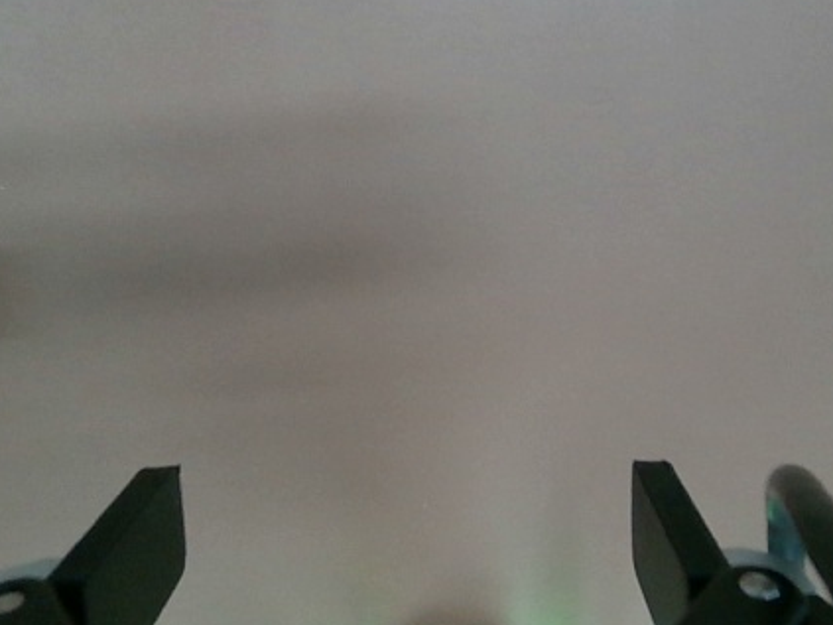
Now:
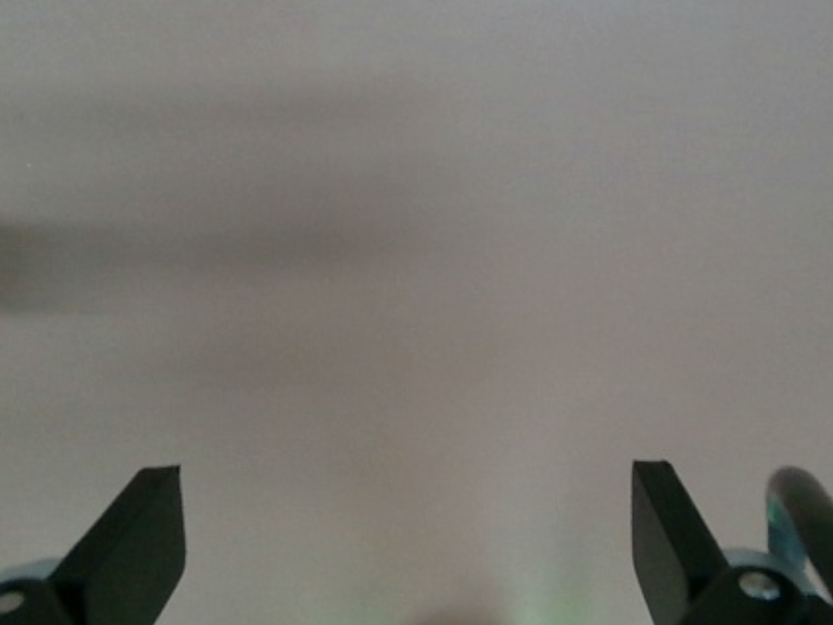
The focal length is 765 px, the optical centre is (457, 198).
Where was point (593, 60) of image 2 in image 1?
[546, 53]
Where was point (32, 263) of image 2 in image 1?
[11, 283]
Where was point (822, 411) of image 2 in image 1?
[800, 389]
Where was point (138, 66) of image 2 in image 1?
[102, 84]
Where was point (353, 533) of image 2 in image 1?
[342, 535]
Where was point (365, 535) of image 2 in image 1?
[354, 536]
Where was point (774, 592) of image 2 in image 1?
on the gripper
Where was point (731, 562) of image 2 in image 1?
on the gripper
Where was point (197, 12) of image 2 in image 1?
[156, 29]
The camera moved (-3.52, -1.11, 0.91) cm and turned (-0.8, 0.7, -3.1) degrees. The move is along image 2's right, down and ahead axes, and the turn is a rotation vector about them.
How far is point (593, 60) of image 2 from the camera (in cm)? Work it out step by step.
Match in image 1: (546, 53)
Lens distortion: small
With the camera's turn undone = (546, 53) rotated by (0.8, -0.7, 3.1) degrees = (545, 47)
Disparity in x = 545 - 593 = -48 px
Pixels from centre = 545 - 457 = 88 px
Depth = (focal length × move right - pixels from centre × move ahead) / disparity = (765 × (-3.52) - 88 × 0.91) / (-48) = (-2692.8 - 80.08) / (-48) = -2772.88 / (-48) = 57.8 cm
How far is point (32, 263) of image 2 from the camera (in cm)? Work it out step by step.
Match in image 1: (11, 283)
Lens distortion: small
With the camera's turn undone = (11, 283) rotated by (0.8, -0.7, 3.1) degrees = (-5, 248)
Disparity in x = -5 - 32 = -37 px
Pixels from centre = -5 - 457 = -462 px
Depth = (focal length × move right - pixels from centre × move ahead) / disparity = (765 × (-3.52) - (-462) × 0.91) / (-37) = (-2692.8 - (-420.42)) / (-37) = -2272.38 / (-37) = 61.4 cm
